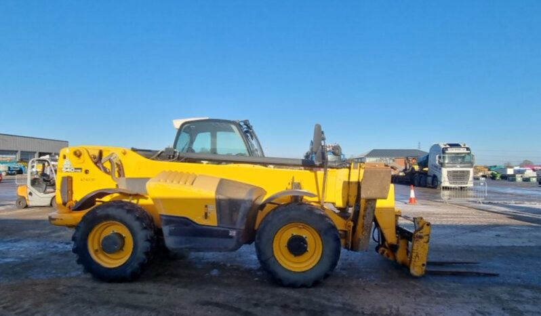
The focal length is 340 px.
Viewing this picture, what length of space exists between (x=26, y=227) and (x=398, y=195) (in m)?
17.4

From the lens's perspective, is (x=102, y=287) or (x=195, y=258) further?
(x=195, y=258)

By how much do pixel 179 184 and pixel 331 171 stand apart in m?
2.05

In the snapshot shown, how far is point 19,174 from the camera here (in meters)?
44.1

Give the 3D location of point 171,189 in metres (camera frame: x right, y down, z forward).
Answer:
(-1.25, 0.40, 4.29)

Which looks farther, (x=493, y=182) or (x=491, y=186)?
(x=493, y=182)

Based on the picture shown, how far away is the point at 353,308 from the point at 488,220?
861cm

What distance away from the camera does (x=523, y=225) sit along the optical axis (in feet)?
30.3

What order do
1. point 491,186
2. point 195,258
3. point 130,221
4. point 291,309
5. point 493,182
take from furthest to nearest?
point 493,182 → point 491,186 → point 195,258 → point 130,221 → point 291,309

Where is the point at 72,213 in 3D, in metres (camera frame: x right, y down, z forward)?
(-2.74, 0.76, 4.70)

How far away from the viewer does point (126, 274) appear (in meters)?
4.26

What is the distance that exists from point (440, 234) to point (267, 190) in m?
5.27

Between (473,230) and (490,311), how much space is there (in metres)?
5.44

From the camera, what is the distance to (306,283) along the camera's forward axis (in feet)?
13.6

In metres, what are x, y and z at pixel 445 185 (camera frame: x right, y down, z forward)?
(11.95, 1.87, 23.17)

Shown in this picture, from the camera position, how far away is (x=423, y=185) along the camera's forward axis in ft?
97.7

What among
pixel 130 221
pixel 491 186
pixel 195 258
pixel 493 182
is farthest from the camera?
pixel 493 182

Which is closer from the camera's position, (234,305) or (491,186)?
(234,305)

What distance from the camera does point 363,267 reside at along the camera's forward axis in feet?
16.9

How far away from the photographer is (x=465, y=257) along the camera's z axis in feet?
19.2

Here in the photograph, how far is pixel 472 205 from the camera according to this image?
14406mm

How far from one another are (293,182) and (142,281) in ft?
7.70

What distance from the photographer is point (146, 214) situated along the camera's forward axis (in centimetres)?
441
